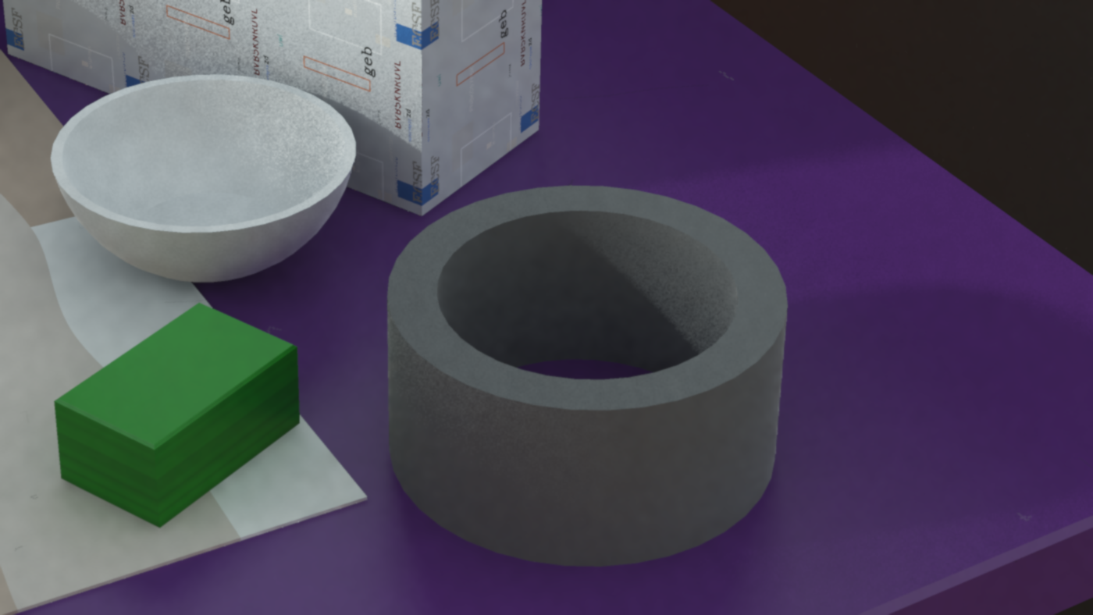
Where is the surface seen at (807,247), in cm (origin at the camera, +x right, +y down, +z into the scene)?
(7.5, -1.7, 84.0)

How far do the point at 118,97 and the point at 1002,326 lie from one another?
260 mm

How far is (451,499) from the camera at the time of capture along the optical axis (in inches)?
28.44

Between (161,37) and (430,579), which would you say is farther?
(161,37)

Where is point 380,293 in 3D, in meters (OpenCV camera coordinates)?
(-0.047, -0.004, 0.816)

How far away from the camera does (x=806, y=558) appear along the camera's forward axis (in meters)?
0.723

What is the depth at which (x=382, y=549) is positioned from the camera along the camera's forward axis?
28.44 inches

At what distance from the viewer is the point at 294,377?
752 millimetres

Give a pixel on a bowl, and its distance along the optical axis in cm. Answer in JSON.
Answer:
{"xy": [204, 173], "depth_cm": 85.0}

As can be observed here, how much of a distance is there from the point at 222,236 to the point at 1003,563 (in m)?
0.225

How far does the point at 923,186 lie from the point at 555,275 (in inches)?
5.82

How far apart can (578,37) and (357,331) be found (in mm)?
179

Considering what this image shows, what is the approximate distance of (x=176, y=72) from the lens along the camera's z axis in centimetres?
88.0

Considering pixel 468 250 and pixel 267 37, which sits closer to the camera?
pixel 468 250

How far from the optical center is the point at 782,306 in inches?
28.71

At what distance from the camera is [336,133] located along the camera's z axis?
82.8 centimetres

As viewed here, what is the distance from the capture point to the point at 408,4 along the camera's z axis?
811 mm

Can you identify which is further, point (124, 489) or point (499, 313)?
point (499, 313)
